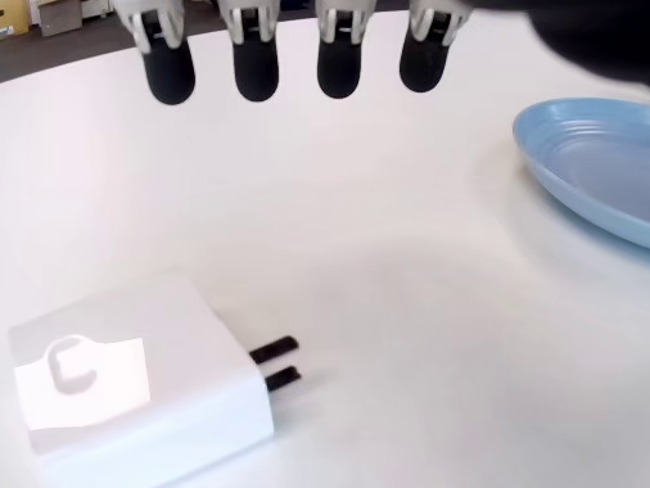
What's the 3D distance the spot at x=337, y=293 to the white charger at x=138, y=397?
around 91 mm

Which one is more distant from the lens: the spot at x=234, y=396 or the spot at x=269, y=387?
the spot at x=269, y=387

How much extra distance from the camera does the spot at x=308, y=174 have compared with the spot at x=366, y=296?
around 82 mm

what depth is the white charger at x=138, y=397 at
around 117 mm

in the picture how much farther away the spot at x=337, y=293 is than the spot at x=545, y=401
around 48 mm

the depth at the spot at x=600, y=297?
around 182 mm

